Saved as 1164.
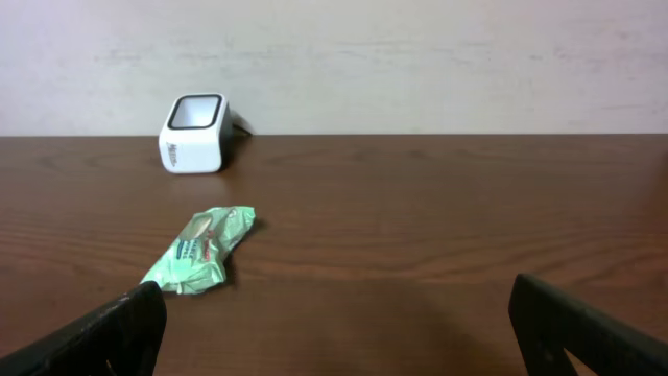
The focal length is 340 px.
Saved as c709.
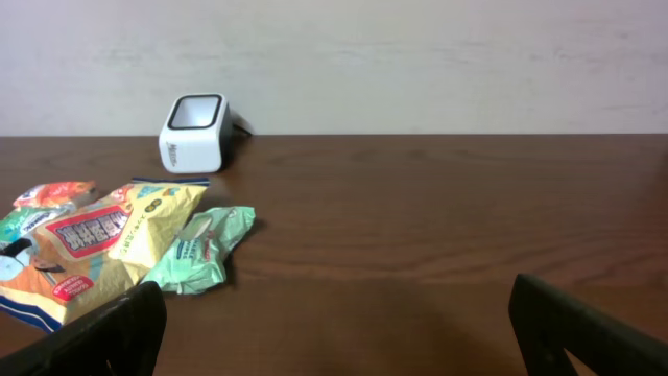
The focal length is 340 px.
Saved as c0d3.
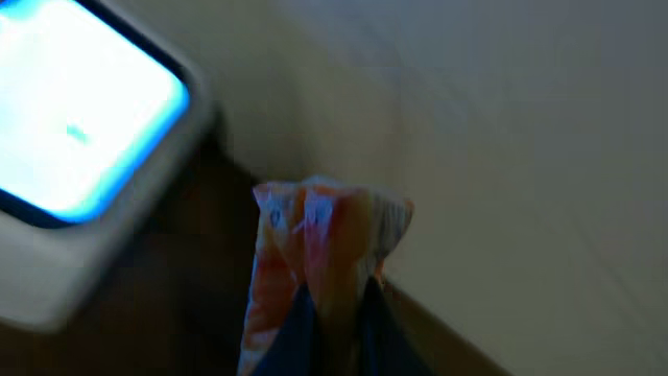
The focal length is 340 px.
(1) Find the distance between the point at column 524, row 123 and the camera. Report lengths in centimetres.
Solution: 17 cm
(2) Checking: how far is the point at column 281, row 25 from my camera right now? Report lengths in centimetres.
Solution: 17 cm
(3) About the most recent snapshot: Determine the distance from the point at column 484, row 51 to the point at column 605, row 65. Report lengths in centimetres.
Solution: 5 cm
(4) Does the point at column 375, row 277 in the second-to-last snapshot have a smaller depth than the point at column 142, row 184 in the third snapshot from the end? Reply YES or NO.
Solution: YES
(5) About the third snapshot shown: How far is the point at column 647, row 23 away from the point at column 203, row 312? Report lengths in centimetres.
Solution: 26 cm
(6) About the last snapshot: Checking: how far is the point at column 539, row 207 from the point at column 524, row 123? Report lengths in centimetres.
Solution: 7 cm
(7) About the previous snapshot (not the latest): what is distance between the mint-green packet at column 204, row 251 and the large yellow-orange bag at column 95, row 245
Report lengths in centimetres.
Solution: 12 cm
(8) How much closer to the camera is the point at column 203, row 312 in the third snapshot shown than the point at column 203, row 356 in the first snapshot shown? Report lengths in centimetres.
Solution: 5 cm
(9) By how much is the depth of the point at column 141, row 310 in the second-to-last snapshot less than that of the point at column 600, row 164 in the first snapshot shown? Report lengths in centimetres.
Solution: 42 cm
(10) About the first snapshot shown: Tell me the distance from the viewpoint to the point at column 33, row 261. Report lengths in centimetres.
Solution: 36 cm
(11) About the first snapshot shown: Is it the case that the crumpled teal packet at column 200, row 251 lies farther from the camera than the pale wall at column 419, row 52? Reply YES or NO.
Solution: NO
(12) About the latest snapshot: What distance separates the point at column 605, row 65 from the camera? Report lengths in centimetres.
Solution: 15 cm
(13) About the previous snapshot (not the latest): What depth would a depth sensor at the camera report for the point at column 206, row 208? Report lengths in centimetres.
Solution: 43 cm
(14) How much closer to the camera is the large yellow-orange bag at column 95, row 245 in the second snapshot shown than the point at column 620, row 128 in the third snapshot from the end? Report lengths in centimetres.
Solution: 28 cm
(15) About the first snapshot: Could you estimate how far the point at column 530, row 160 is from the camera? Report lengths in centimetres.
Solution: 52 cm
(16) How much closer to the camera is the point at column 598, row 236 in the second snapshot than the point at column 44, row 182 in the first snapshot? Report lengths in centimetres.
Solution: 14 cm
